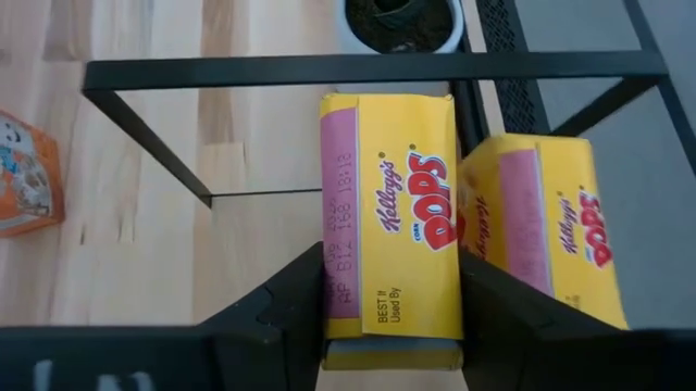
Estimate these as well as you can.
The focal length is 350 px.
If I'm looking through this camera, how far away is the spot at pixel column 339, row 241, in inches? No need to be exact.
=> The spot at pixel column 339, row 241 has a depth from the camera of 3 inches.
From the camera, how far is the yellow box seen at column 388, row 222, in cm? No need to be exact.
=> The yellow box seen at column 388, row 222 sits 9 centimetres from the camera.
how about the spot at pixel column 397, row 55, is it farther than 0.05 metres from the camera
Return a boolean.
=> True
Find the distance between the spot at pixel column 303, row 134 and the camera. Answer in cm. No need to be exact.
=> The spot at pixel column 303, row 134 sits 31 centimetres from the camera.
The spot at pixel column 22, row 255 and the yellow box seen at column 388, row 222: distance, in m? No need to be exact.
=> The estimated distance from the yellow box seen at column 388, row 222 to the spot at pixel column 22, row 255 is 0.31 metres.
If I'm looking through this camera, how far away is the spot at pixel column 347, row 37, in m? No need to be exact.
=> The range from the camera to the spot at pixel column 347, row 37 is 0.26 metres.
